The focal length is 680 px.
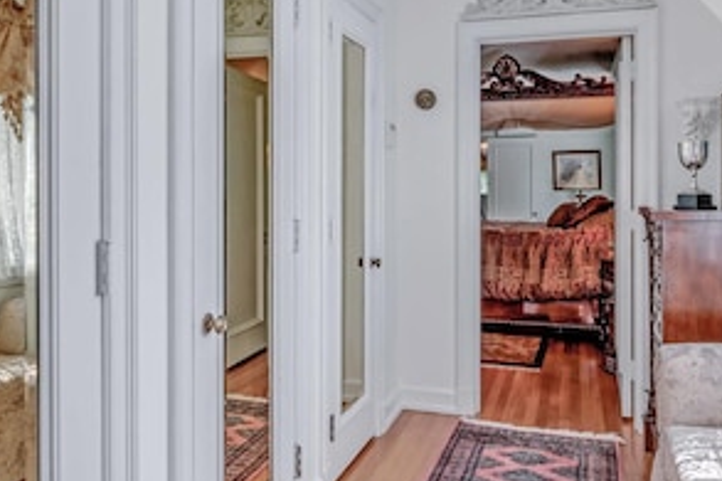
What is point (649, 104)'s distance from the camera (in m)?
3.52

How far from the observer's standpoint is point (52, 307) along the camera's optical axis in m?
1.40

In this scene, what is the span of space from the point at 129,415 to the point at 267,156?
1.03 m

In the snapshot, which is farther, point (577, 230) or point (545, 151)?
point (545, 151)

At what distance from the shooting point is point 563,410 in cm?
398

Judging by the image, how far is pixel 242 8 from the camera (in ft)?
7.04

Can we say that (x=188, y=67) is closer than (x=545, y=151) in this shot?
Yes

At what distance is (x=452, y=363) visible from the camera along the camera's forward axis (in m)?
3.98

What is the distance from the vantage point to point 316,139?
274cm

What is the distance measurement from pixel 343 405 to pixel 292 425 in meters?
0.68

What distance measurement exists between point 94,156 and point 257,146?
85 centimetres

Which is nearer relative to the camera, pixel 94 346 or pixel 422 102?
pixel 94 346

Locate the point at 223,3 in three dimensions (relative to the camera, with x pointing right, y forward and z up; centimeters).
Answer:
(-42, 202, 72)

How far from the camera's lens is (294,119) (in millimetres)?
2517

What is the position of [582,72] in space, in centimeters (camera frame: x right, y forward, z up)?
(219, 654, 167)

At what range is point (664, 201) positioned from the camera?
3.58 metres

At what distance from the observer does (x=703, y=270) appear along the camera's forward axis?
286cm

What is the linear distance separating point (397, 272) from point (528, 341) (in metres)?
2.11

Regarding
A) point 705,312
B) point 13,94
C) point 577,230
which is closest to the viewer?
point 13,94

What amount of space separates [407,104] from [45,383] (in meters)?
2.90

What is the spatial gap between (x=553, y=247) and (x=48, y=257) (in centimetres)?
504

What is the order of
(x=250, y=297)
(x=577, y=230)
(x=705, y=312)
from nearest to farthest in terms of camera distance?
(x=250, y=297)
(x=705, y=312)
(x=577, y=230)

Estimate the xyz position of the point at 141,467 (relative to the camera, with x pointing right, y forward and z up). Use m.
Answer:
(-0.52, 1.69, -0.54)
